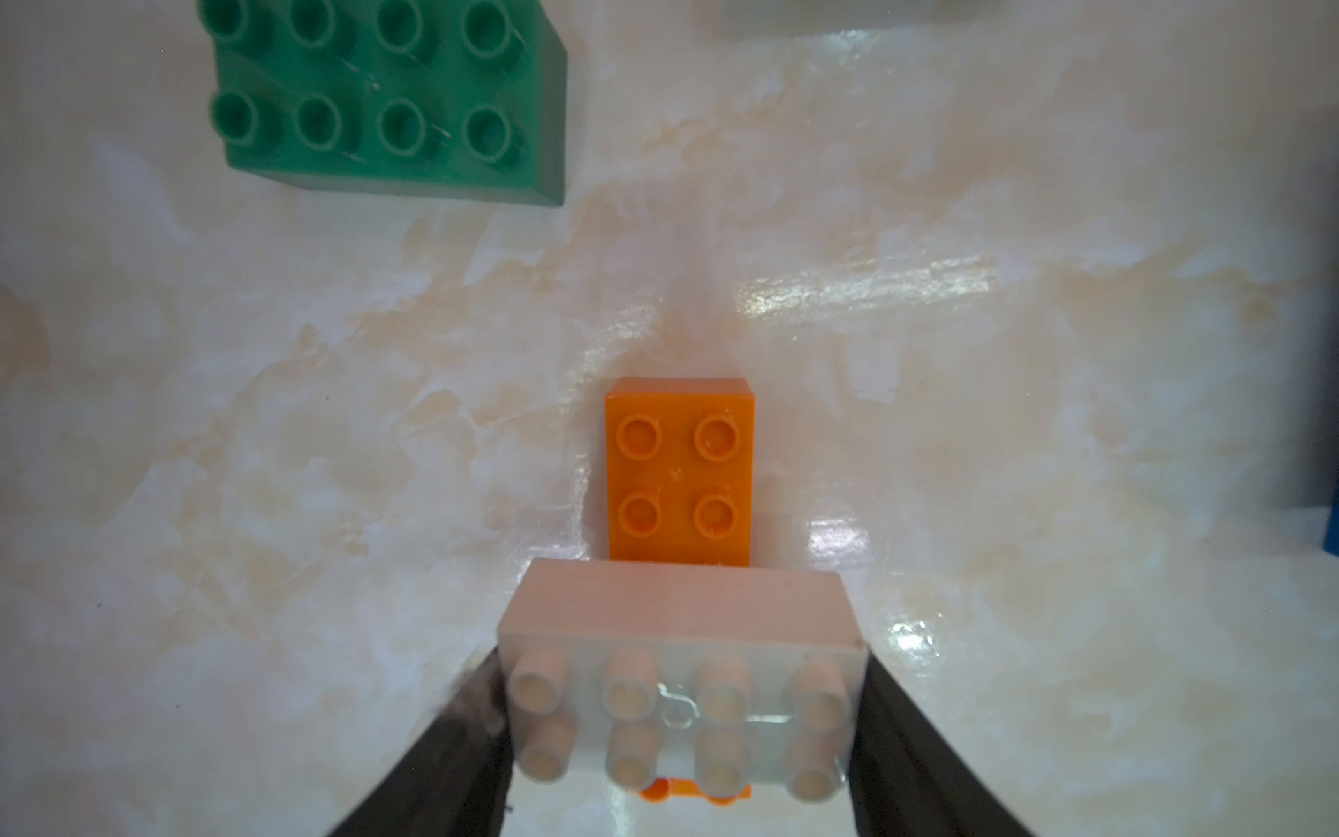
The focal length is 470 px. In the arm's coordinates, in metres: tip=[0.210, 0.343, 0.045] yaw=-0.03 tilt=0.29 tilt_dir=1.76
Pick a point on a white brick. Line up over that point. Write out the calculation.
White brick: at (682, 616)
Going straight down, the gripper lands at: (672, 675)
Offset right in the picture ≈ 0.002 m
Offset up in the picture ≈ 0.021 m
Picture right, in the arm's axes = (cos(yaw), sin(yaw)) = (cos(-0.03), sin(-0.03)) = (1.000, -0.030)
Picture up, in the arm's axes = (-sin(yaw), cos(yaw)) = (0.030, 1.000)
Move = offset right · picture right + offset up · picture up = 0.002 · (1.000, -0.030) + 0.021 · (0.030, 1.000) = (0.003, 0.021) m
Goal = tip + move = (0.210, 0.343) + (0.003, 0.021) = (0.213, 0.364) m
Distance to move = √(0.003² + 0.021²) = 0.021 m
Lined up to begin with (within 0.02 m)? 0.021 ≥ 0.02, so no
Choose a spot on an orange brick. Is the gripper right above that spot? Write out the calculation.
Orange brick: at (679, 471)
Going straight down, the gripper lands at: (672, 675)
Offset right in the picture ≈ 0.001 m
Offset up in the picture ≈ 0.037 m
Picture right, in the arm's axes = (cos(yaw), sin(yaw)) = (cos(-0.03), sin(-0.03)) = (1.000, -0.030)
Picture up, in the arm's axes = (-sin(yaw), cos(yaw)) = (0.030, 1.000)
Move = offset right · picture right + offset up · picture up = 0.001 · (1.000, -0.030) + 0.037 · (0.030, 1.000) = (0.002, 0.037) m
Goal = tip + move = (0.210, 0.343) + (0.002, 0.037) = (0.212, 0.380) m
Distance to move = √(0.002² + 0.037²) = 0.037 m
Lined up (within 0.02 m)? 0.037 ≥ 0.02, so no
